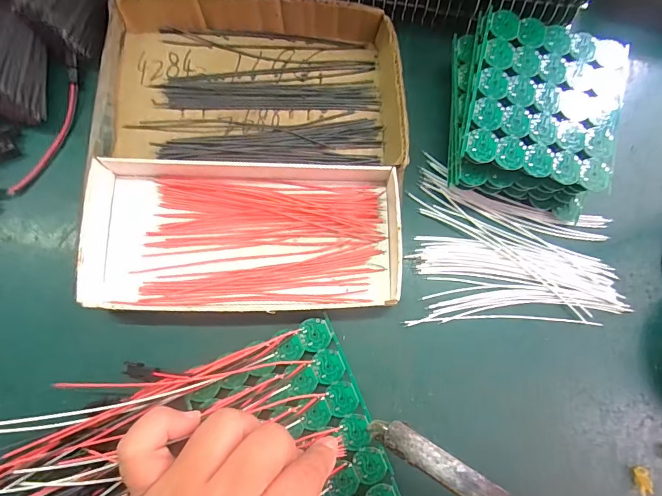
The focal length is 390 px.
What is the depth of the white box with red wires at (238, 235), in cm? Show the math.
Edges: (79, 233), (402, 243)
Real size ~ 20.8 cm
Size in pixels = sqrt((402 - 79)**2 + (243 - 233)**2) = 323 px
Depth = focal length * real size / size in pixels = 390 * 20.8 / 323 = 25.1 cm
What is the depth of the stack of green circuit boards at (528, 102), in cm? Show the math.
Edges: (535, 18), (535, 207)
Real size ~ 13.2 cm
Size in pixels = 207 - 18 = 189 px
Depth = focal length * real size / size in pixels = 390 * 13.2 / 189 = 27.2 cm
